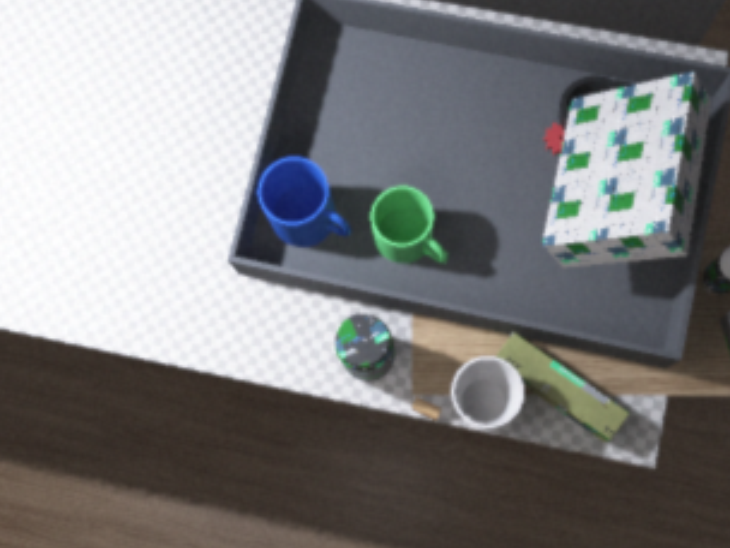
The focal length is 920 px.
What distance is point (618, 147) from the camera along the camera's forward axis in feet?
3.781

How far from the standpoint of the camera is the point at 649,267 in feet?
4.141

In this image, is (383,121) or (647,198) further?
(383,121)

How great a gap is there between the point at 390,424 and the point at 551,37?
3.646 ft

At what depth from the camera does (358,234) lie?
51.21 inches

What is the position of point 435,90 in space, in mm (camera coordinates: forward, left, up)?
(1346, -101, 259)

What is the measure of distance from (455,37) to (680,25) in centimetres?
48.3

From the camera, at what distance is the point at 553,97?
1.332 meters

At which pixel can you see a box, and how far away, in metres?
(563,388), 1.190 metres

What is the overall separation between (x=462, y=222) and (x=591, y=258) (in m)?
0.213

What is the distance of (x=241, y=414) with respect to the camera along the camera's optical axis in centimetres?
217.1

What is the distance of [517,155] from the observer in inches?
51.74

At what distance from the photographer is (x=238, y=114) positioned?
1360mm

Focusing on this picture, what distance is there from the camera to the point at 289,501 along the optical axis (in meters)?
2.113

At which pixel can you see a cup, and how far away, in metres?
[488, 392], 1.233 metres

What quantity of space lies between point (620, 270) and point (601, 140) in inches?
7.55

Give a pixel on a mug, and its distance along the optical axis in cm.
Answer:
(296, 200), 131.5 cm

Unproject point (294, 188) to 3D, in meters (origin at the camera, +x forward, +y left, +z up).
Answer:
(1.319, 0.100, 0.118)
